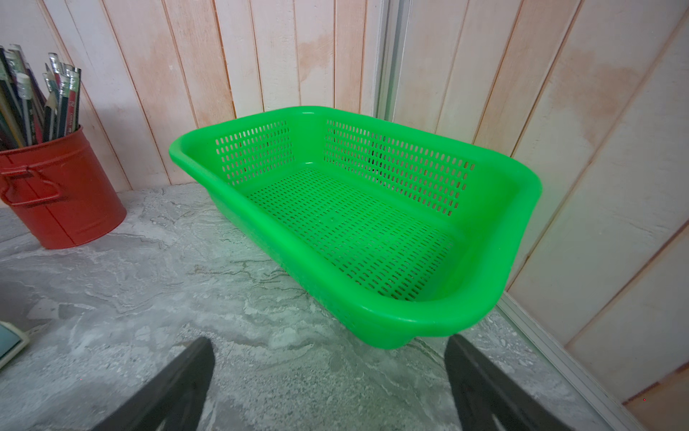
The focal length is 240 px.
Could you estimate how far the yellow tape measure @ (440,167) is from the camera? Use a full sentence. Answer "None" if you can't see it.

None

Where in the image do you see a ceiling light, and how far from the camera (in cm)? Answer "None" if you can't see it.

None

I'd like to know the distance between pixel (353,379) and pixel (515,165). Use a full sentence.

The distance of pixel (353,379) from pixel (515,165) is about 25.3 centimeters.

